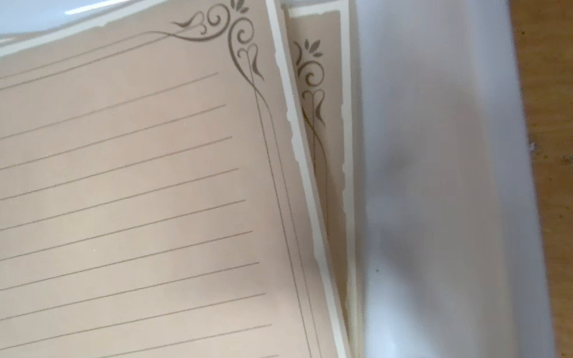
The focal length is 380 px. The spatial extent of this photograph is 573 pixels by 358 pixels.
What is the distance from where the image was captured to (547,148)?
0.472 feet

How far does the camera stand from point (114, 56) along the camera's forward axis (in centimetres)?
15.8

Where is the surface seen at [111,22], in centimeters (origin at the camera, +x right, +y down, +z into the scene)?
(-7.0, -5.7, 15.8)

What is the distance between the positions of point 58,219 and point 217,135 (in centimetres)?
7.6

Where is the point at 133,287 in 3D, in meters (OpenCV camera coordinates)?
(-0.064, 0.042, 0.153)

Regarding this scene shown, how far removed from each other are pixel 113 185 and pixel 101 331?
58 millimetres

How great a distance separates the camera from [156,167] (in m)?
0.155

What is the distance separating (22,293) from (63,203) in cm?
4.1

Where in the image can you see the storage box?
(466, 181)

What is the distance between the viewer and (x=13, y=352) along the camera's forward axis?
0.157 m

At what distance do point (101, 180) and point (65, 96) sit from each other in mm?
35

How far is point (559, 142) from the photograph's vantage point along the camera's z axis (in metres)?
0.143

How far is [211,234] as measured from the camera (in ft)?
0.496

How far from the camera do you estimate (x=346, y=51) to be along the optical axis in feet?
0.484

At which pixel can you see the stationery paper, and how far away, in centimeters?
(114,270), 15.4 centimeters

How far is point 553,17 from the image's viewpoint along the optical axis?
147mm
